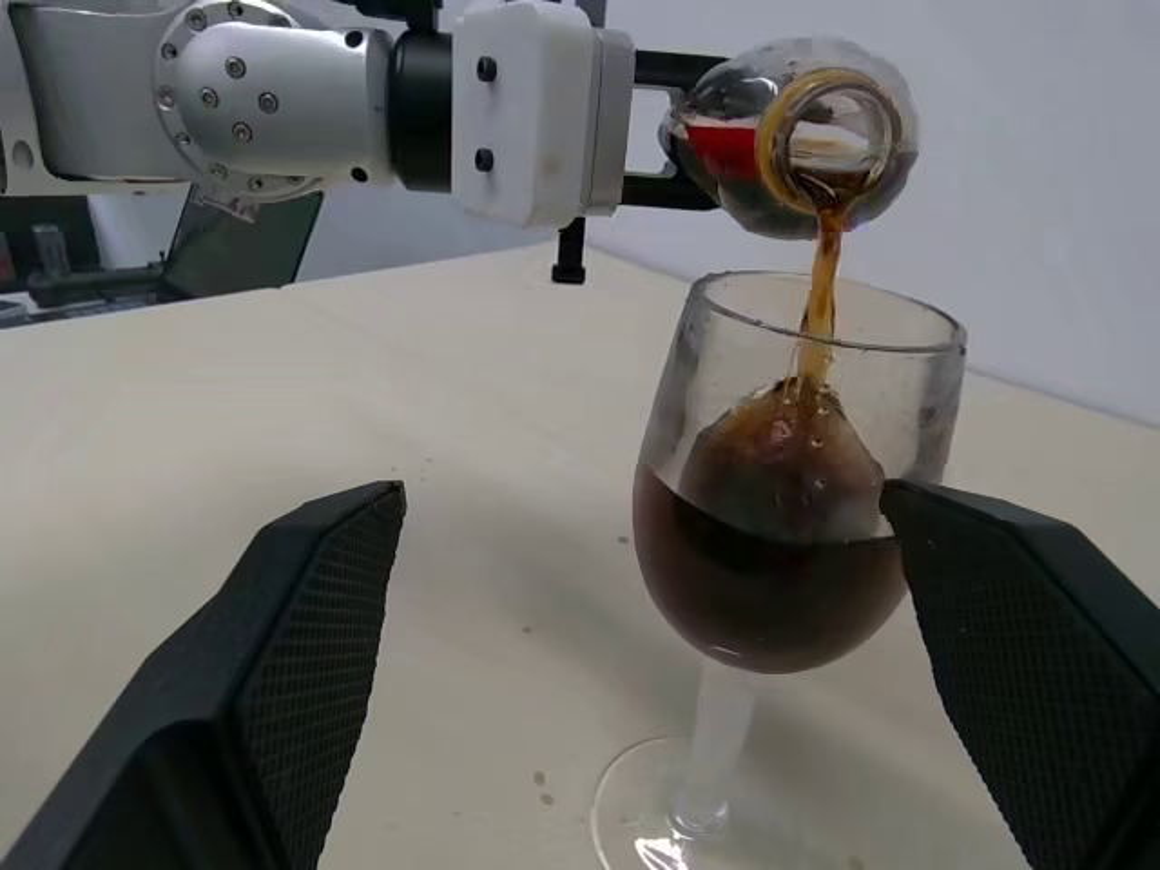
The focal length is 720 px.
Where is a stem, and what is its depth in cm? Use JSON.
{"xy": [698, 796], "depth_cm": 24.1}
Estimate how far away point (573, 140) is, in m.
0.164
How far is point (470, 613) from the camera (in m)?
0.314
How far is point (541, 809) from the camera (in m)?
0.237
